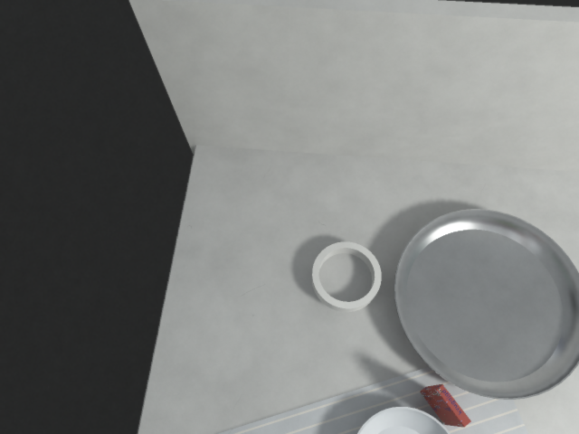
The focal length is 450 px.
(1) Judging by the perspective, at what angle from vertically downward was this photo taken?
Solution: 23°
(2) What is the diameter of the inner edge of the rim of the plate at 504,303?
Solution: 247 millimetres
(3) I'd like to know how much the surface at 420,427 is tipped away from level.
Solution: 48°
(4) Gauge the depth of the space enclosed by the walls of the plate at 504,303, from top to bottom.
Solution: 25 millimetres
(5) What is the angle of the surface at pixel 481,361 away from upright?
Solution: 90°
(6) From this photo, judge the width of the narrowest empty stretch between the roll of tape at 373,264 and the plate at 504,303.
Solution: 17 millimetres
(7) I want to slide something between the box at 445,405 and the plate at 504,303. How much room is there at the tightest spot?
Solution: 16 millimetres
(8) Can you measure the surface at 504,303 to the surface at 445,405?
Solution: 180 millimetres
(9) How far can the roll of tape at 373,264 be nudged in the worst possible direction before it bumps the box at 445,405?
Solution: 125 millimetres
